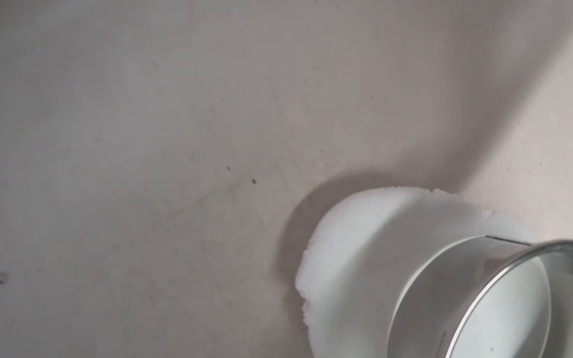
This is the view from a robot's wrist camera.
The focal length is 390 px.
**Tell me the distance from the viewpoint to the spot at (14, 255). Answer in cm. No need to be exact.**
Its depth is about 12cm.

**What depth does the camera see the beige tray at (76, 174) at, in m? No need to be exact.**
0.12m.

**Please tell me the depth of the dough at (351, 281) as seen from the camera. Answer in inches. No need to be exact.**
About 5in.

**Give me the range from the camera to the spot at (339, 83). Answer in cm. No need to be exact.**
The camera is 12cm from the spot at (339, 83).

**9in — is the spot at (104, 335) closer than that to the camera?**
yes

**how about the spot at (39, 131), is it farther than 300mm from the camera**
no

